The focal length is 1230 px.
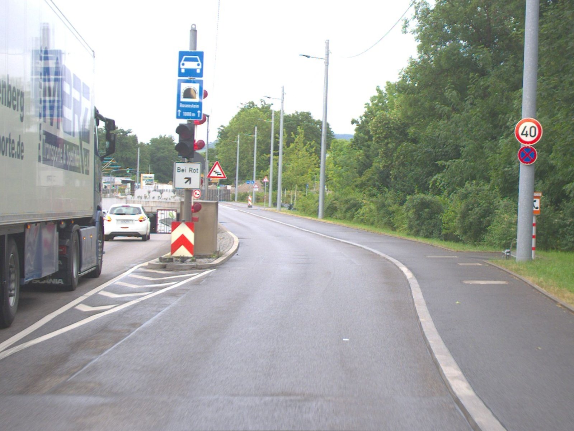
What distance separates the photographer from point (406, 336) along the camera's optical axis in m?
13.7

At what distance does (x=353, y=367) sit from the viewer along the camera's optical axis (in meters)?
11.2

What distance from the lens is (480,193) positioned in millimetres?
48790

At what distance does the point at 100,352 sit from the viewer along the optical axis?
11.9m

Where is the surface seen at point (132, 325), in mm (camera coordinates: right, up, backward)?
(-1800, -1276, -14322)

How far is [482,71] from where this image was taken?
56.2 m

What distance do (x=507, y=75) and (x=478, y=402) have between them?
46392mm

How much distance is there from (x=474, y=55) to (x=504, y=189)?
37.6 feet

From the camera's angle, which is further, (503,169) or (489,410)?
(503,169)

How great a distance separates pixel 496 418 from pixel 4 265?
6013mm

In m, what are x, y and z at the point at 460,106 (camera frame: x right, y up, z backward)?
(6.83, 4.26, -48.52)

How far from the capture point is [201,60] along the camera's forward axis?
27047 millimetres

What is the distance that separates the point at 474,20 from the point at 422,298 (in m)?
38.2

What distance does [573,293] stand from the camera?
19.2m

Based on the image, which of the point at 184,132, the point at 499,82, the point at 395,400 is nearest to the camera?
the point at 395,400

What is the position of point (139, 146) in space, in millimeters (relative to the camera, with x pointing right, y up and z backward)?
(-3269, 1516, -27119)

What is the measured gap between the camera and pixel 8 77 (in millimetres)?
12170

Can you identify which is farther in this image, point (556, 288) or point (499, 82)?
point (499, 82)

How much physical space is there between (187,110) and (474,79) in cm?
3098

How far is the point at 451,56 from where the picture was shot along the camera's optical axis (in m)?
56.1

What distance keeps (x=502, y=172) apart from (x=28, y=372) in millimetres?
34337

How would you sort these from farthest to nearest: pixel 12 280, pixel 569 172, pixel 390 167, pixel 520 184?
pixel 390 167 > pixel 520 184 > pixel 569 172 > pixel 12 280

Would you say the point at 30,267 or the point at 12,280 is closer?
the point at 12,280
